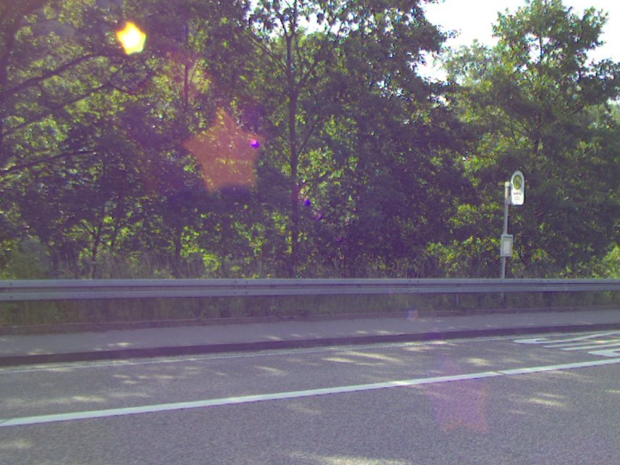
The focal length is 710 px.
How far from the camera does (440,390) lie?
812 cm

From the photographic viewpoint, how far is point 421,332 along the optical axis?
43.8 ft

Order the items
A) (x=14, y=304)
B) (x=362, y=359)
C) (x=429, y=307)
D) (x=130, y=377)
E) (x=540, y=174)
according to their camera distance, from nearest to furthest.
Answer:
(x=130, y=377), (x=362, y=359), (x=14, y=304), (x=429, y=307), (x=540, y=174)

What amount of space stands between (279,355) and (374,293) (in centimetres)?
481

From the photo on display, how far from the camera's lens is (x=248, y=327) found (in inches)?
495

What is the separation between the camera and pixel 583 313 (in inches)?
643

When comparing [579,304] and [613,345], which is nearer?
[613,345]

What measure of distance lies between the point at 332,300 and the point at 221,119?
369 inches

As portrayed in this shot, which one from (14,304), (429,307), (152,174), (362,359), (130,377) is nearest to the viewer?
(130,377)

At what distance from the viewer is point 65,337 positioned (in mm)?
11058

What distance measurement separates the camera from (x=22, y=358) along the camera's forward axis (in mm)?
9899

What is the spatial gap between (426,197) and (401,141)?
1.68m

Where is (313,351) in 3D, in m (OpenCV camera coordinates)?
(0.08, 1.78, 11.01)

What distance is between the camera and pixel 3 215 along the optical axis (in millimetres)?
15963

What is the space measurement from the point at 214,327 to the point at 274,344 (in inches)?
50.3

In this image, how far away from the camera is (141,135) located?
53.0 ft

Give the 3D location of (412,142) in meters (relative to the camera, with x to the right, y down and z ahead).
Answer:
(3.22, -2.70, 22.21)

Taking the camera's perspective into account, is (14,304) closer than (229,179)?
Yes

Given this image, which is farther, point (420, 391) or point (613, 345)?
point (613, 345)

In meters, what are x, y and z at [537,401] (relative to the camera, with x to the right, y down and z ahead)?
(2.44, 1.74, 7.43)

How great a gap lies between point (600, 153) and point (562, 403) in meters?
15.0

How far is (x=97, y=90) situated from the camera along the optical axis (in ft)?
74.0

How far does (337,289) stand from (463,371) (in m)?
5.32
